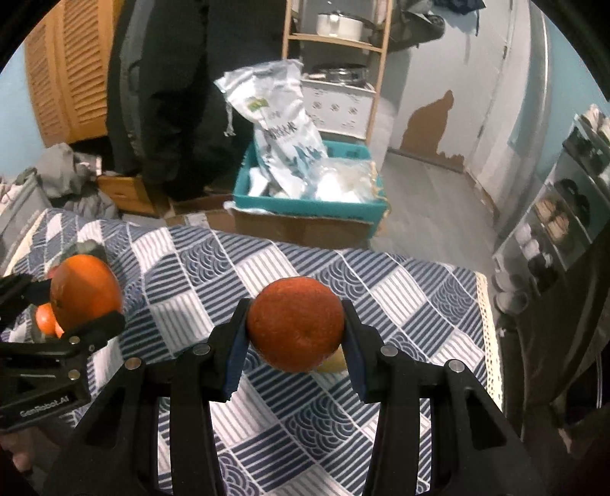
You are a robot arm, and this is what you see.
<question>The smaller orange: how wide in meters?</question>
<answer>0.04 m, roughly.</answer>
<question>Tell me the distance from the camera to the smaller orange. [meters]</question>
<answer>Its depth is about 0.09 m.</answer>
